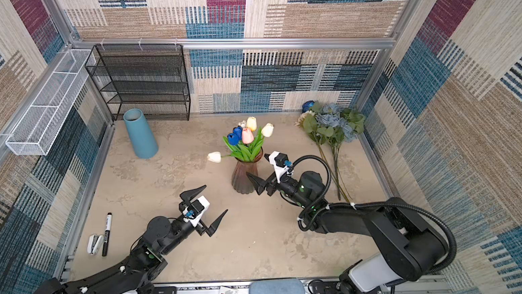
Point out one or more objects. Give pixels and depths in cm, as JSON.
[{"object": "black wire shelf rack", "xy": [152, 80], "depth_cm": 112.1}, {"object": "blue-grey sponge pad", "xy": [266, 291], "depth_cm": 73.5}, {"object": "teal ceramic vase", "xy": [145, 145], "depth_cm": 105.0}, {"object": "white wire mesh basket", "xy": [36, 131], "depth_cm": 71.6}]
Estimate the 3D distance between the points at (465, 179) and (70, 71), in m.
1.286
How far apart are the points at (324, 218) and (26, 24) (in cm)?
100.0
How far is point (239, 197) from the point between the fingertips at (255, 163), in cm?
18.1
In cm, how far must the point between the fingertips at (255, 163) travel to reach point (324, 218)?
27.3
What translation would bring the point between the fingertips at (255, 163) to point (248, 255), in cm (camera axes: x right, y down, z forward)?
-2.4, 30.1, -0.7
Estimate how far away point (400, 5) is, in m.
0.901
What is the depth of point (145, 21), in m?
0.914
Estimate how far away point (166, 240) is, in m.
0.617
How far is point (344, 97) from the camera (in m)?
1.237
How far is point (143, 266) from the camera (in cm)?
60.0
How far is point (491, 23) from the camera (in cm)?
63.0
